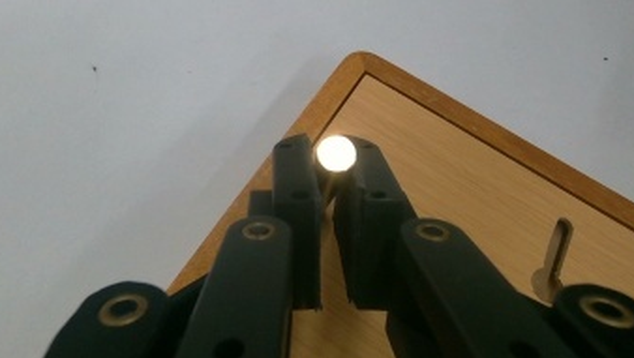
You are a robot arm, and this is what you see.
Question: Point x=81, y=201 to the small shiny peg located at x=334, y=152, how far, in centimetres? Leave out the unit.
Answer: 8.0

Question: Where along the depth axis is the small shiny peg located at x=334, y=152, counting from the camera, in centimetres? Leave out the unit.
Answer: 9.8

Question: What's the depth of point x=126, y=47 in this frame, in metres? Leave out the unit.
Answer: 0.142

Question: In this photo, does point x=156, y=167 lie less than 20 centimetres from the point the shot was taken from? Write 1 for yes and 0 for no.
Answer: 1

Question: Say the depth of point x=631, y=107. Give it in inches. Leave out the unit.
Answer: 7.8

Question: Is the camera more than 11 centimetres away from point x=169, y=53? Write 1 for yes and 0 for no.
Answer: 1

